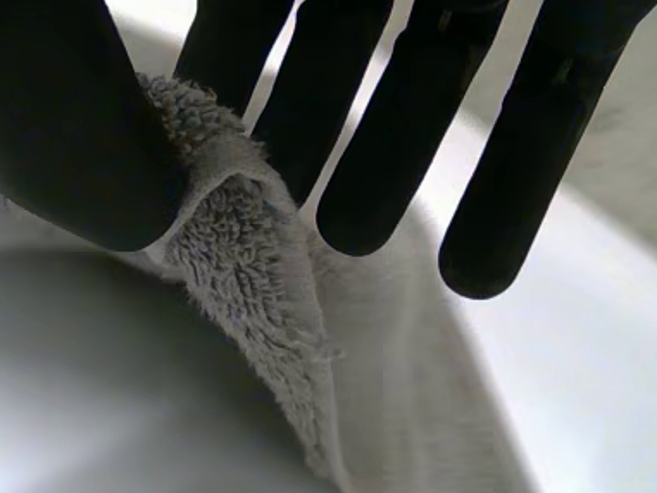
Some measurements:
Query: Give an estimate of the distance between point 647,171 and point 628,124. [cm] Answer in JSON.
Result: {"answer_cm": 5}
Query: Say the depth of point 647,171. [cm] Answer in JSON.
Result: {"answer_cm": 64}
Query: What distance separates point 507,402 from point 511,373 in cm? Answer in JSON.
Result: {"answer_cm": 3}
